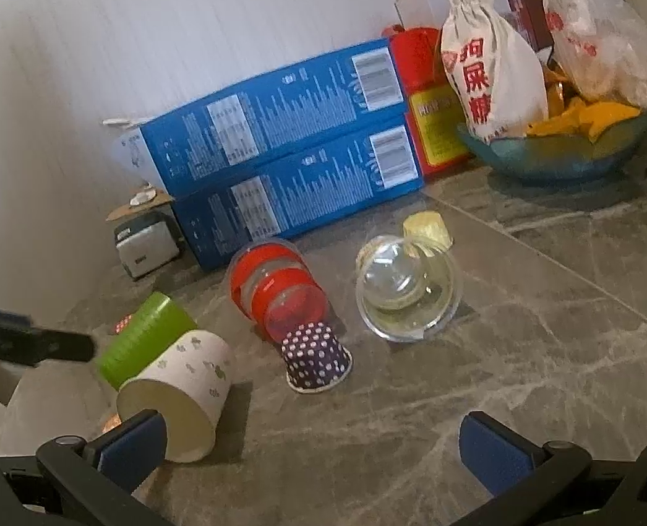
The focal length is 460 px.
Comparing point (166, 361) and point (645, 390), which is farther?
point (166, 361)

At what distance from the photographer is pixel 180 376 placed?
0.274 metres

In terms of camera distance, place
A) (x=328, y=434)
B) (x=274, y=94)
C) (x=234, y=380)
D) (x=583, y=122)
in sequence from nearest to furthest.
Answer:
(x=328, y=434) < (x=234, y=380) < (x=583, y=122) < (x=274, y=94)

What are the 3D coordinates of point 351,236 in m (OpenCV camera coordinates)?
(0.032, -0.031, 0.533)

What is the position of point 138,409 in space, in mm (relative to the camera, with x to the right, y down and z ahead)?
(-122, 96, 277)

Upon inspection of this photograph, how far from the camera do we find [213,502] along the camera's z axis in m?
0.249

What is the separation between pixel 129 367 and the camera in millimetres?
340

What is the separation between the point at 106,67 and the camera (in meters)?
0.685

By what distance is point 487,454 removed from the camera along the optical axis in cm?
10.7

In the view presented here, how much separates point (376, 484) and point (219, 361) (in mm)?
147

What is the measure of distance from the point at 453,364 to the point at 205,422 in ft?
0.540

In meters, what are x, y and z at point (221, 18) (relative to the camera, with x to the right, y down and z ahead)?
(-0.172, -0.426, 0.706)

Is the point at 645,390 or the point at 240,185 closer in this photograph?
the point at 645,390

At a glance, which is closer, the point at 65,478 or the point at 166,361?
the point at 65,478

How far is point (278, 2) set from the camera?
71.8 centimetres

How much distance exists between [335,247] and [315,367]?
22.9cm

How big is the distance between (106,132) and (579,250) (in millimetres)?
734

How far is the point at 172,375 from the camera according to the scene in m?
0.271

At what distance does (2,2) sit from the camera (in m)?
0.580

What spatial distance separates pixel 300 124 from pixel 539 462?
50.3 cm

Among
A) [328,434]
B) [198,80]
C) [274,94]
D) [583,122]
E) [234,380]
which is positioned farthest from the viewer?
[198,80]

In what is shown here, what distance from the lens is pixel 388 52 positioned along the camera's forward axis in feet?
1.734

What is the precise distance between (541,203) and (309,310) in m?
0.278
